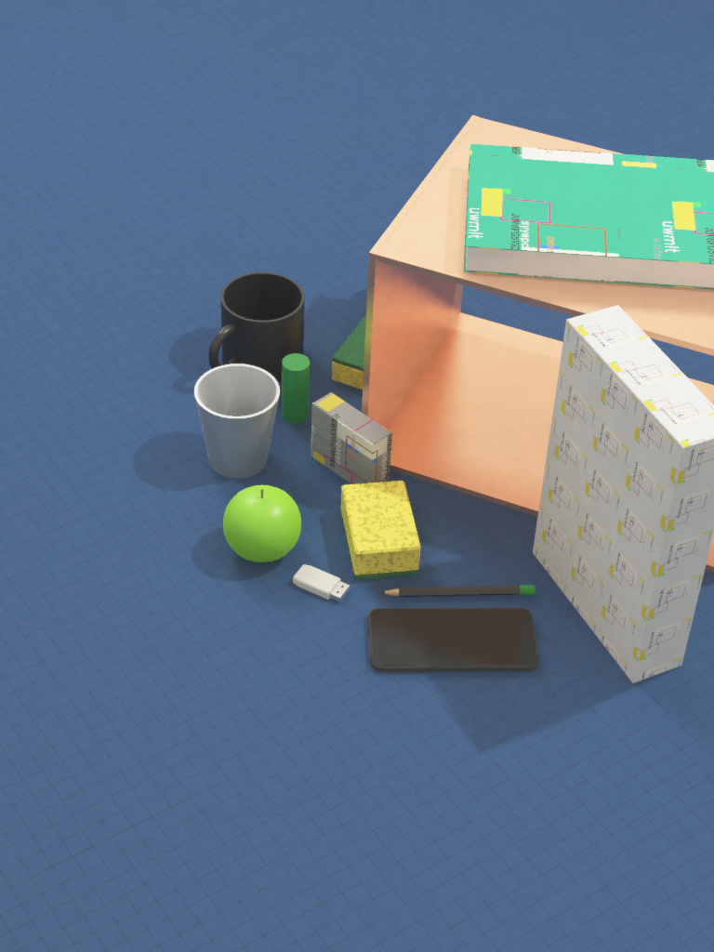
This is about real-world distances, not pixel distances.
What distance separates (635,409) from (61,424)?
2.097 feet

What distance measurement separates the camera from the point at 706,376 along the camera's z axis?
187.1 cm

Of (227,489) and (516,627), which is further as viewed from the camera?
(227,489)

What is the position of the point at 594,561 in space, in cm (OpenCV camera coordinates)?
(21.0, 7.5, 155.2)

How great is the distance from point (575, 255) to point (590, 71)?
0.875 m

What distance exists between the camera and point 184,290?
6.405ft

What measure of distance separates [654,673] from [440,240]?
43.6 centimetres

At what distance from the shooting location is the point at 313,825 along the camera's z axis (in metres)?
1.426

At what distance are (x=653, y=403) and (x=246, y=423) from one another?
434 millimetres

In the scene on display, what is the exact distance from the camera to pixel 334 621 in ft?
5.223

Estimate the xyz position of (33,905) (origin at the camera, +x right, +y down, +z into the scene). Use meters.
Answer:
(-0.251, 0.334, 1.361)

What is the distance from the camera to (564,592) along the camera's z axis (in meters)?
1.625

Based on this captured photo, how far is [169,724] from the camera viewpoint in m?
1.497

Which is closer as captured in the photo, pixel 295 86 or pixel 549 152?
pixel 549 152

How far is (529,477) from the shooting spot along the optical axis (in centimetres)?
173.4

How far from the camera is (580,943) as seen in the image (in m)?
1.353

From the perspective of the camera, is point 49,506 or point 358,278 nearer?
point 49,506
